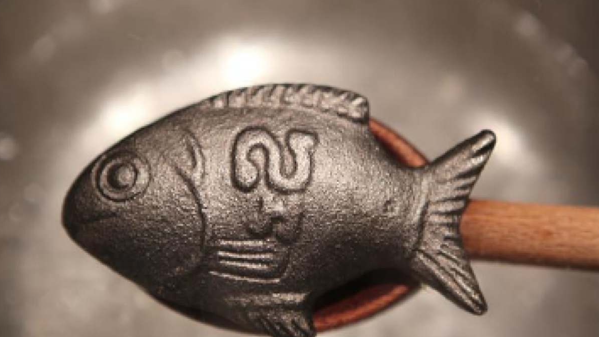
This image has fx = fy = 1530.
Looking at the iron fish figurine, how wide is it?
Approximately 1.7 inches.
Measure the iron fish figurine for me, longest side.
Looks like 2.8 inches.
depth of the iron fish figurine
The camera is 10.6 inches from the iron fish figurine.
